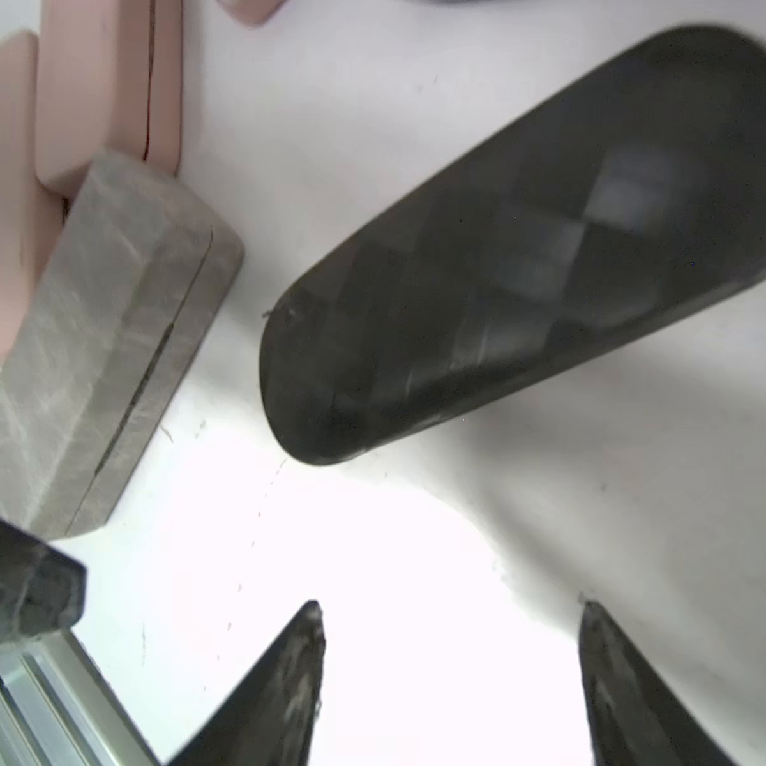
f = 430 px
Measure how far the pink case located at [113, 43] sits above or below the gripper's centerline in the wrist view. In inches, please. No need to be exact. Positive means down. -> -5
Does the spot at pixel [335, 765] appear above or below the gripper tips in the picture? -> Below.
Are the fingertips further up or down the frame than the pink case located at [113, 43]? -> Down.
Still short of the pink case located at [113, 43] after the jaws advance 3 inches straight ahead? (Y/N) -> Y.
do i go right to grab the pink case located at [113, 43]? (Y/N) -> N.
